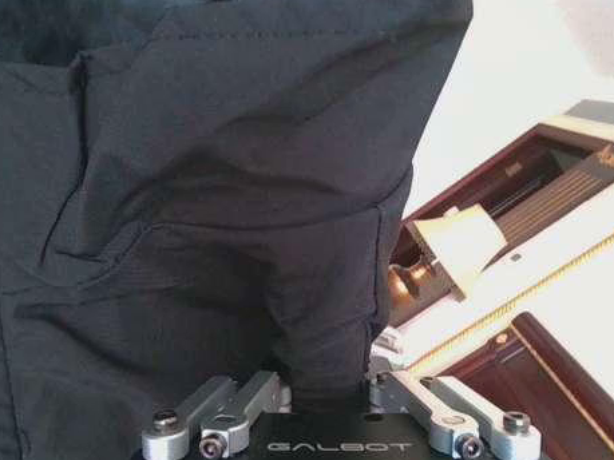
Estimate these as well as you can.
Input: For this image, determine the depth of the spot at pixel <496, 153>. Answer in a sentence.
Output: The range from the camera to the spot at pixel <496, 153> is 363.4 cm.
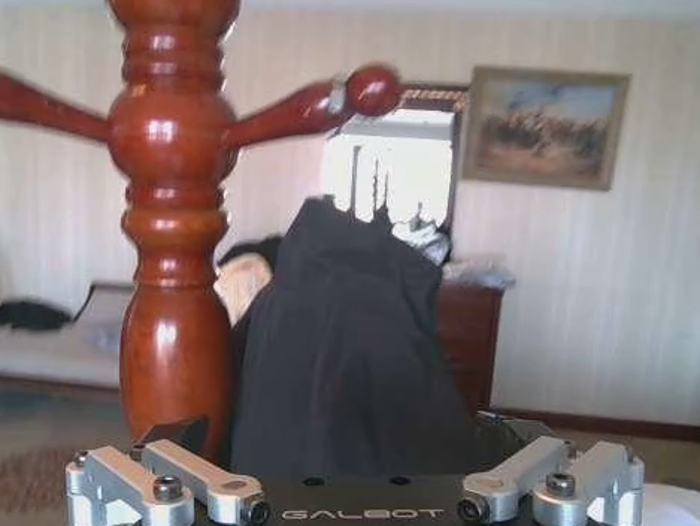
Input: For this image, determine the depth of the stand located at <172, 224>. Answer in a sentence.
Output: The range from the camera to the stand located at <172, 224> is 37.4 cm.
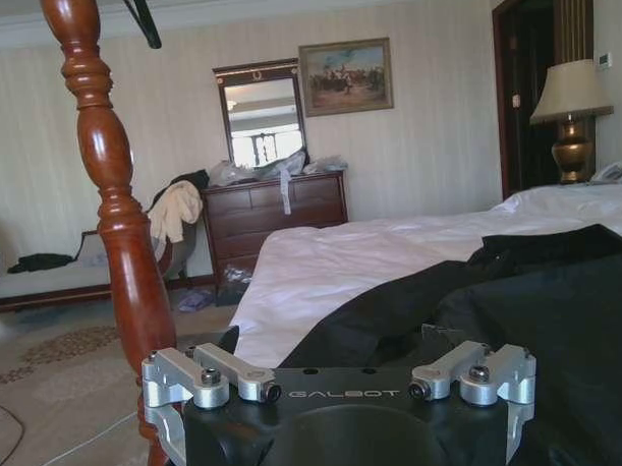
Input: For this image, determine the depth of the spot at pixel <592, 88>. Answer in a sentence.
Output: The range from the camera to the spot at pixel <592, 88> is 233.0 cm.
